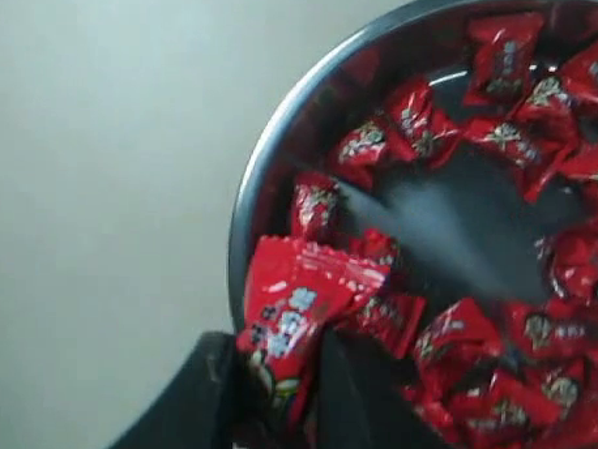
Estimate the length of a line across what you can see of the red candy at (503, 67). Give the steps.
Real size ≈ 3.7 cm
Opposite edges: (501, 103), (506, 15)
Apparent size = √((506 - 501)² + (103 - 15)²) = 88 px
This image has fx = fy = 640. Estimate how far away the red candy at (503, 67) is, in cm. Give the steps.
Depth = focal length · real size / apparent size = 640 · 3.7 / 88 = 26.9 cm
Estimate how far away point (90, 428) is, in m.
0.311
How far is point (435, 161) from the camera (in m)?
0.283
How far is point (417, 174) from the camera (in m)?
0.292
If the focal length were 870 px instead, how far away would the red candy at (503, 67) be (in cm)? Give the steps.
Depth = focal length · real size / apparent size = 870 · 3.7 / 88 = 36.6 cm
